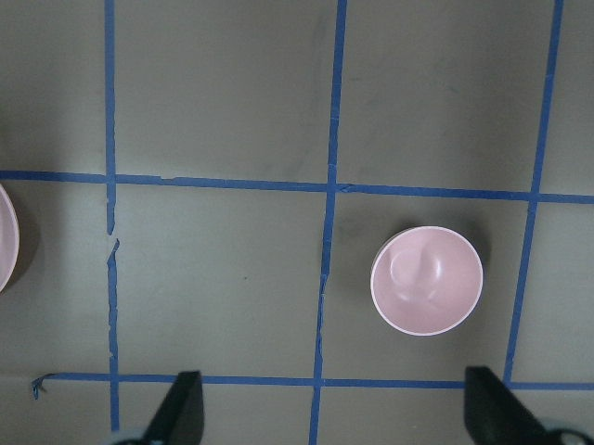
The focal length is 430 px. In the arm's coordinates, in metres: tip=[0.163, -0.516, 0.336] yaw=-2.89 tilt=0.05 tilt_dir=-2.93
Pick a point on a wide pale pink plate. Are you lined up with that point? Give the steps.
Wide pale pink plate: pixel (9, 227)
Where the gripper would land: (297, 244)
Error right in the picture ~ -0.304 m
Error up in the picture ~ 0.031 m
Picture right, in the arm's axes = (cos(yaw), sin(yaw)) = (cos(-2.89), sin(-2.89)) = (-0.969, -0.249)
Picture up, in the arm's axes = (-sin(yaw), cos(yaw)) = (0.249, -0.969)
Move = error right * picture right + error up * picture up = -0.304 * (-0.969, -0.249) + 0.031 * (0.249, -0.969) = (0.302, 0.046) m
Target = tip + move = (0.163, -0.516) + (0.302, 0.046) = (0.465, -0.470) m
Length of the move = sqrt(0.302**2 + 0.046**2) = 0.305 m
Lined up (within 0.02 m)? 0.305 >= 0.02, so no
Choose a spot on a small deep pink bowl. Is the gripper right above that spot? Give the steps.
Small deep pink bowl: pixel (428, 268)
Where the gripper would land: (297, 244)
Error right in the picture ~ 0.149 m
Error up in the picture ~ -0.032 m
Picture right, in the arm's axes = (cos(yaw), sin(yaw)) = (cos(-2.89), sin(-2.89)) = (-0.969, -0.249)
Picture up, in the arm's axes = (-sin(yaw), cos(yaw)) = (0.249, -0.969)
Move = error right * picture right + error up * picture up = 0.149 * (-0.969, -0.249) + (-0.032) * (0.249, -0.969) = (-0.152, -0.006) m
Target = tip + move = (0.163, -0.516) + (-0.152, -0.006) = (0.011, -0.522) m
Length of the move = sqrt((-0.152)**2 + (-0.006)**2) = 0.152 m
Lined up (within 0.02 m)? 0.152 >= 0.02, so no
